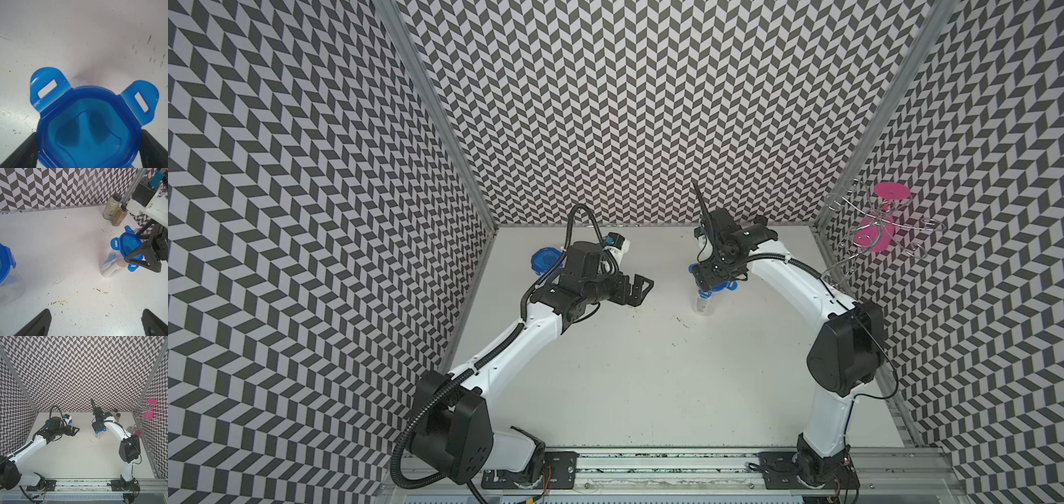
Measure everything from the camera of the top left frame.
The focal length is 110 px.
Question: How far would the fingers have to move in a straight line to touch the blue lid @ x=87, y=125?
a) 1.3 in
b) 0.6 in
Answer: b)

